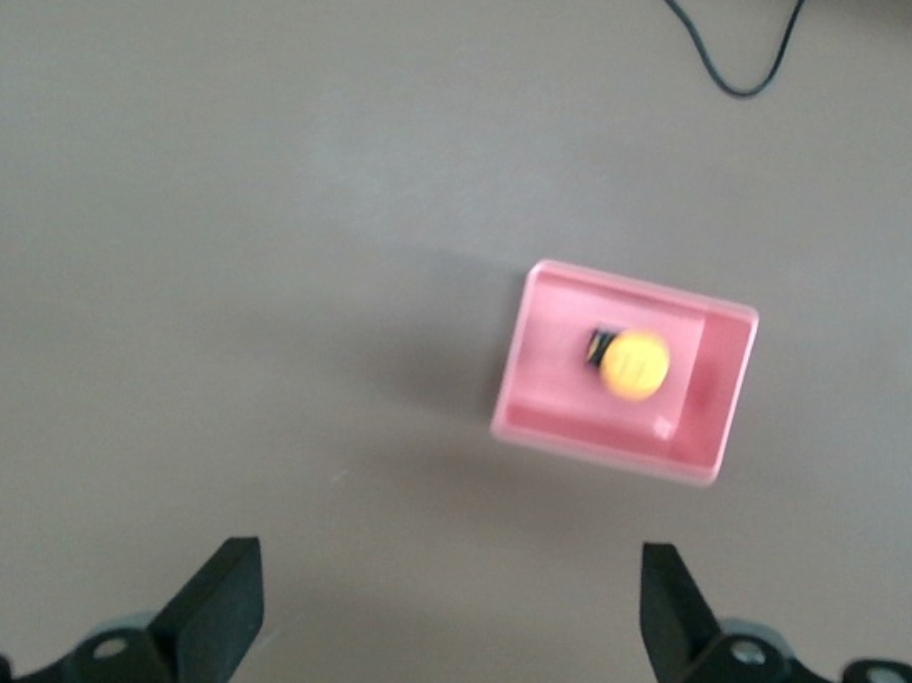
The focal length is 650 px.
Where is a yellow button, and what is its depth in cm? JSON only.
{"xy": [633, 364], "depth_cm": 38.0}
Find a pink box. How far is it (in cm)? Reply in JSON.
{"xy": [588, 443], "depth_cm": 42.6}
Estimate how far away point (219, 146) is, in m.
0.450
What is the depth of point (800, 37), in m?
0.453
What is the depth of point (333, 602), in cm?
48.1
